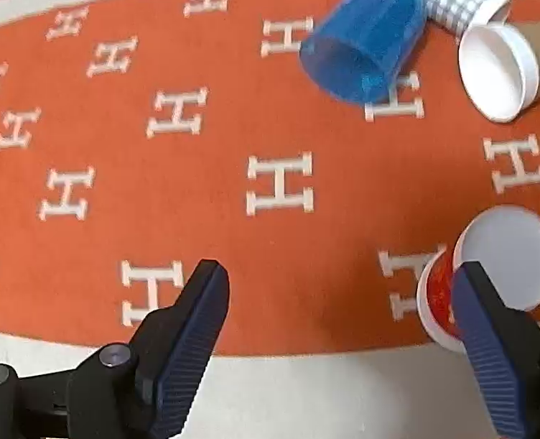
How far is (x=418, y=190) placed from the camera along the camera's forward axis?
0.308 m

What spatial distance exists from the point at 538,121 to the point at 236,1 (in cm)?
33.7

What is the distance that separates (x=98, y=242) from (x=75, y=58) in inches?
9.50

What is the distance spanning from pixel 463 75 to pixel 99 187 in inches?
12.88

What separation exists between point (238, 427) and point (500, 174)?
263 millimetres

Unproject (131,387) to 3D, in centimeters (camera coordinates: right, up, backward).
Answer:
(-2.9, -3.5, -8.3)

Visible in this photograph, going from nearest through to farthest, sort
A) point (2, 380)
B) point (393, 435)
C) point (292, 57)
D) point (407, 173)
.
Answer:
point (2, 380) → point (393, 435) → point (407, 173) → point (292, 57)

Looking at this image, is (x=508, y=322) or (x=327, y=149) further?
(x=327, y=149)

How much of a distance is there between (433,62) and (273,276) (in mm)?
238

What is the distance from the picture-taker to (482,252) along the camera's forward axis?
196 mm

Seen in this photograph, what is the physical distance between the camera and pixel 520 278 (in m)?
0.188

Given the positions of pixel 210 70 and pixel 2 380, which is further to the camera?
pixel 210 70

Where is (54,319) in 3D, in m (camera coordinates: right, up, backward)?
(-0.171, -0.081, -0.311)

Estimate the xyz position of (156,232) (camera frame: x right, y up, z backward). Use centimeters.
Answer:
(-8.7, -1.1, -32.9)

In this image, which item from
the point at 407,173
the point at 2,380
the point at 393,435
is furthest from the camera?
the point at 407,173

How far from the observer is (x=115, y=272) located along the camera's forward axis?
1.049ft

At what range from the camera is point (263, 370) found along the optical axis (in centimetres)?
27.2

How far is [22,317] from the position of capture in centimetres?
31.6

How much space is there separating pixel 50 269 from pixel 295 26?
320mm

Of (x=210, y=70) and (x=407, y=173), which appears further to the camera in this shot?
(x=210, y=70)

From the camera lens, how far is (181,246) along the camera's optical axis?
321mm

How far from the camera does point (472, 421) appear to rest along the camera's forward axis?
23.3 centimetres

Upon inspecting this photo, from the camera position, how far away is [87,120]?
1.296 feet
